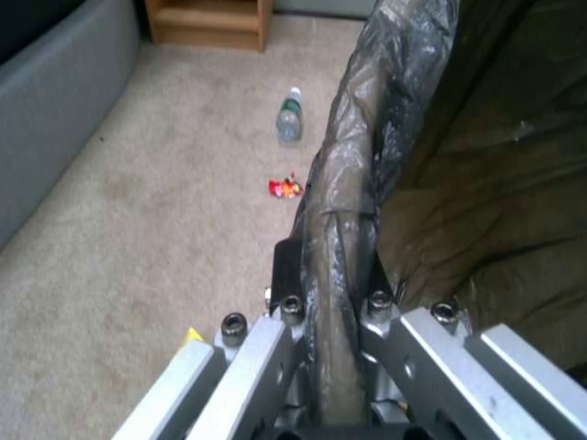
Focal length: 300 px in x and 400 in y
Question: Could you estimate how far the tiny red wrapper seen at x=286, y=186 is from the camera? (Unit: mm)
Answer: 727

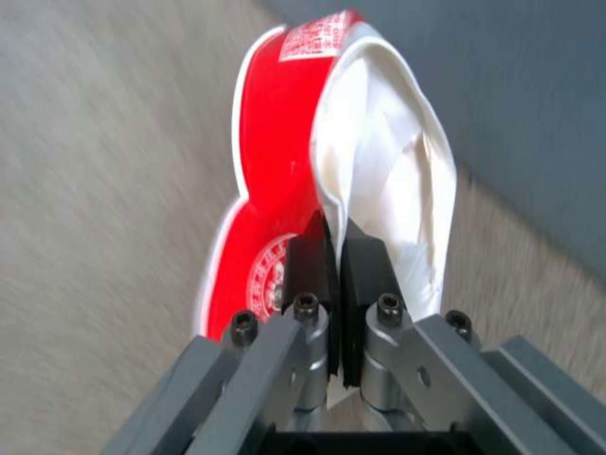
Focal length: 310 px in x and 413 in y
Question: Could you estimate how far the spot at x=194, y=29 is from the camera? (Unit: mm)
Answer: 287

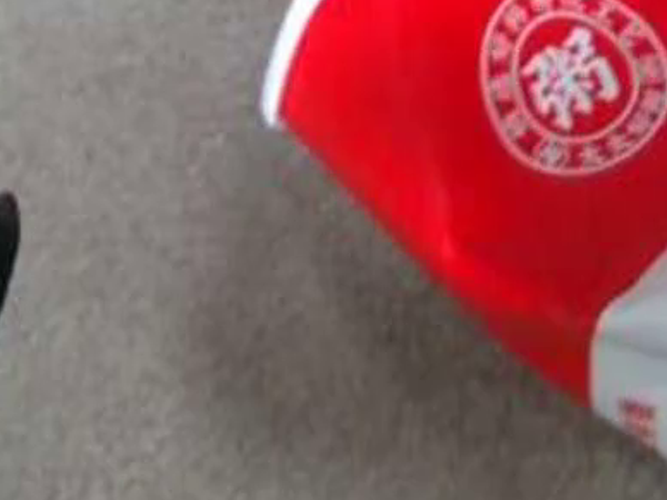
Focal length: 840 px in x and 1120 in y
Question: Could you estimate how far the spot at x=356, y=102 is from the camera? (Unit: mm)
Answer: 181

